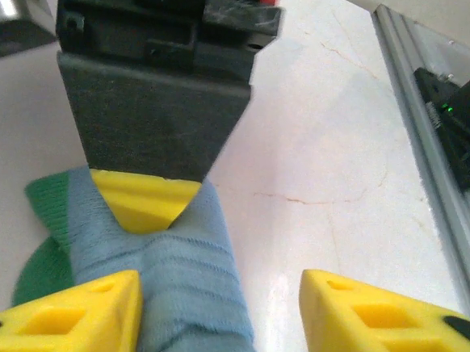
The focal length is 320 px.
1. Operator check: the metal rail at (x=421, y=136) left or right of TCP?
right
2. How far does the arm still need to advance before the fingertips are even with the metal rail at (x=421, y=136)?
approximately 8.9 inches
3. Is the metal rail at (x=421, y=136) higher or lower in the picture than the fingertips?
higher
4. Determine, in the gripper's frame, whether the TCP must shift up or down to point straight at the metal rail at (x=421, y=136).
down
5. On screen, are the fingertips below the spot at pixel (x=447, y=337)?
no
